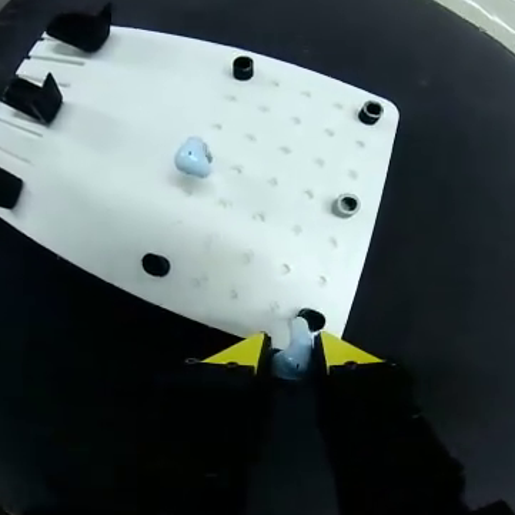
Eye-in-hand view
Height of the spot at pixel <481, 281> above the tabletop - 0.000 metres.
